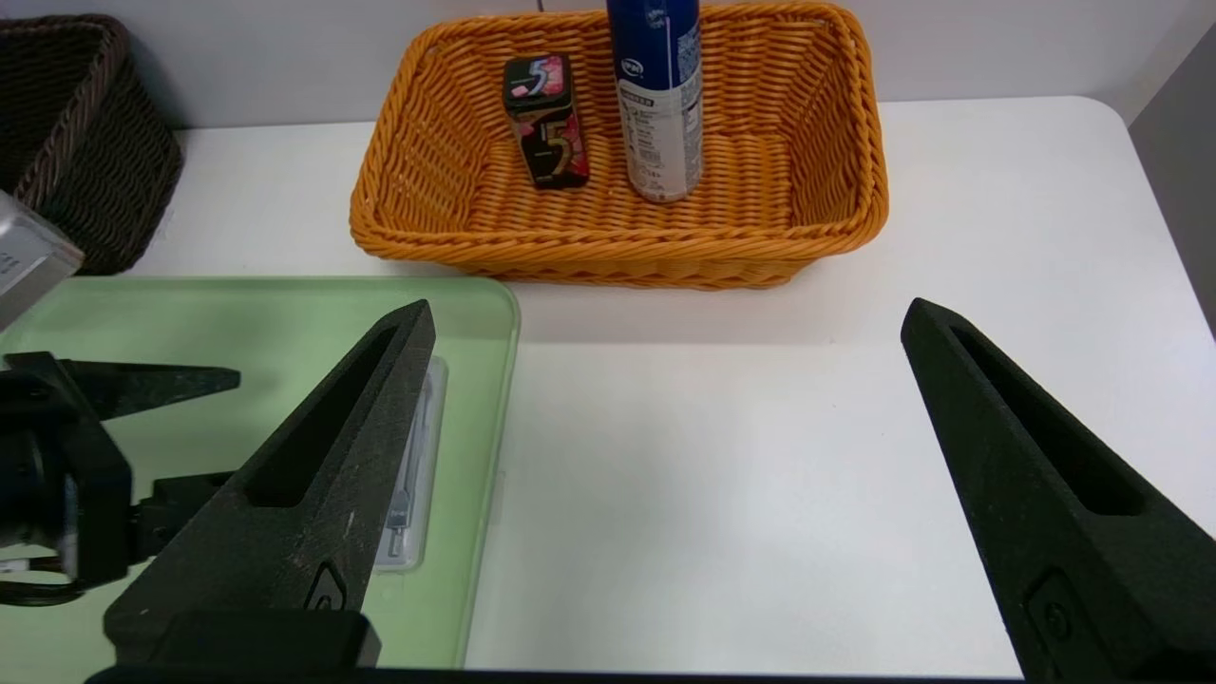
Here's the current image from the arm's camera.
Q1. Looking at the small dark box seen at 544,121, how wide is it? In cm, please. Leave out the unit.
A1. 4.0

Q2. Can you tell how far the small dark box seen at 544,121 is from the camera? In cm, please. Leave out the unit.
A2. 38.2

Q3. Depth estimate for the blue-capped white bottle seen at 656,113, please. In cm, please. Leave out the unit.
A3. 34.7

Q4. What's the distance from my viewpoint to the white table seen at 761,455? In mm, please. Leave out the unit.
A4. 343

